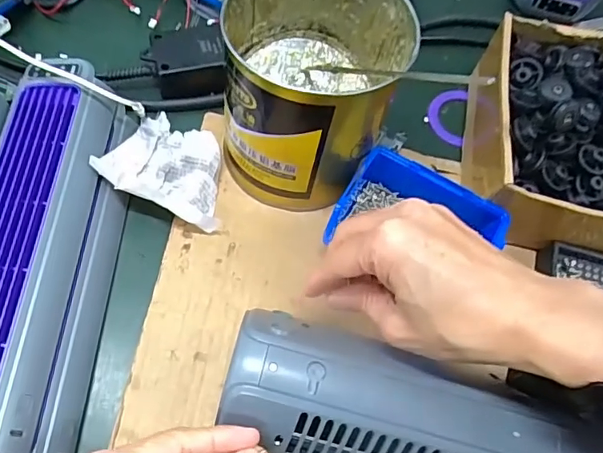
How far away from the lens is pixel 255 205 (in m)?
0.391

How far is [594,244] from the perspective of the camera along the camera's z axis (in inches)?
15.67

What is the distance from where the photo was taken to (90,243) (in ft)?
1.105

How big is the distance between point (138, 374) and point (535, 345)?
0.240 meters

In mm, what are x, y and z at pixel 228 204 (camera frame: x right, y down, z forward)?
(-59, -17, 388)

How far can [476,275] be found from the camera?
23.5cm

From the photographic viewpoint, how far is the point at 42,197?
12.55 inches

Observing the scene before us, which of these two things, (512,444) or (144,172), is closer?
(512,444)

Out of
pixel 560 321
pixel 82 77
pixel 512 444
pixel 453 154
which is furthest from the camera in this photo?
pixel 453 154

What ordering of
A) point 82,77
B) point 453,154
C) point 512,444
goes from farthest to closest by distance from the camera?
point 453,154
point 82,77
point 512,444

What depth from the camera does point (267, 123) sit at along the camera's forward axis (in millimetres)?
347

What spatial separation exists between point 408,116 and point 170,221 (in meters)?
0.230

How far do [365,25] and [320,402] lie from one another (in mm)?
268

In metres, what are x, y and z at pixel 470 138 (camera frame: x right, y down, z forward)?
(0.138, -0.071, 0.435)

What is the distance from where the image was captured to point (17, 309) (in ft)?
0.930

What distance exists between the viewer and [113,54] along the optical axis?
0.444m

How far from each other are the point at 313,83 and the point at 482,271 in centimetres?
22.0

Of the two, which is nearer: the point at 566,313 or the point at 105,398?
the point at 566,313

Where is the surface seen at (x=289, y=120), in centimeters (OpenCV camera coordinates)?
(-1.0, -7.1, 34.5)

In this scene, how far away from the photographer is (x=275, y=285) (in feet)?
1.197

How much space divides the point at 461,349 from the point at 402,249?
0.054 metres

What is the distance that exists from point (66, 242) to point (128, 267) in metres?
0.054

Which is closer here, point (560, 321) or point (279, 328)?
point (560, 321)
